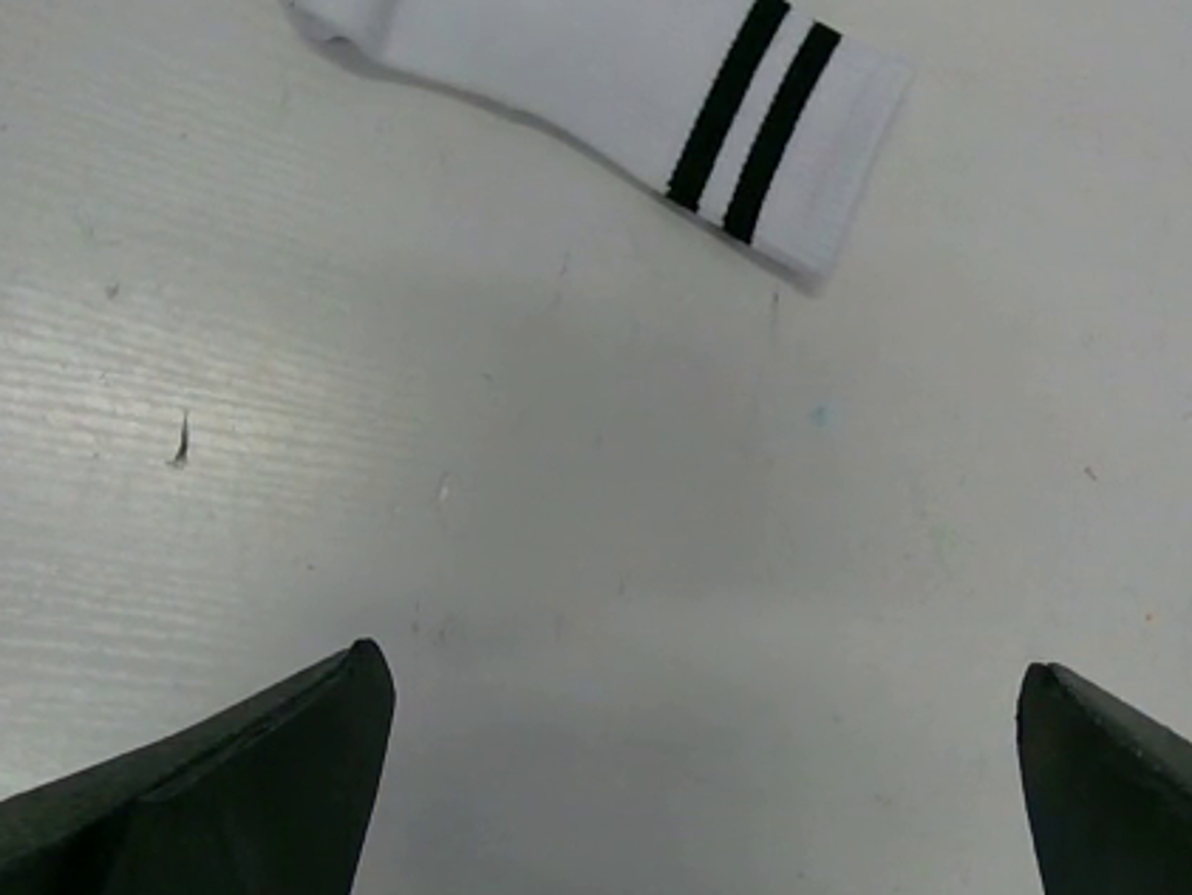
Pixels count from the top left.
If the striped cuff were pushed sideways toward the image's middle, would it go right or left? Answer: left
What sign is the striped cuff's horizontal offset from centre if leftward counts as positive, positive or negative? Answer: negative
